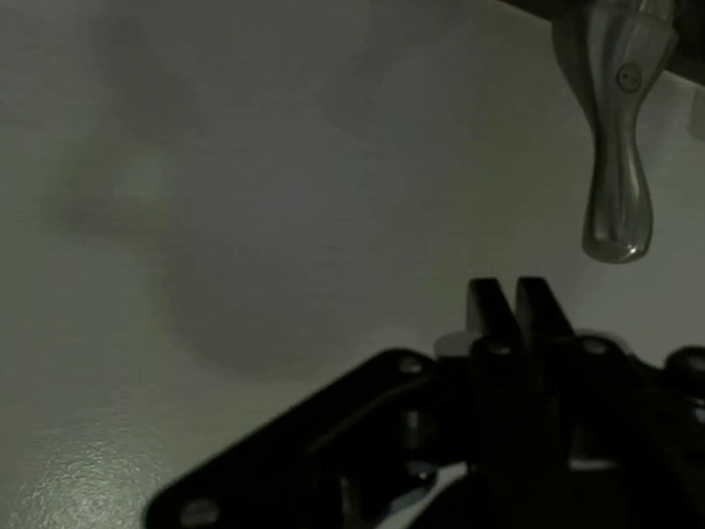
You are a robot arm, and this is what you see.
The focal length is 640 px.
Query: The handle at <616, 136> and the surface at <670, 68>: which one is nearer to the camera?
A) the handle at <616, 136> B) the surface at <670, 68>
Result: A
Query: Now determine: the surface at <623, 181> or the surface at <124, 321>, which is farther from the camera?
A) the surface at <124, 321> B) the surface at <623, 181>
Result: A
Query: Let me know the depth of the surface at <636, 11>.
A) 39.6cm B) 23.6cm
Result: B
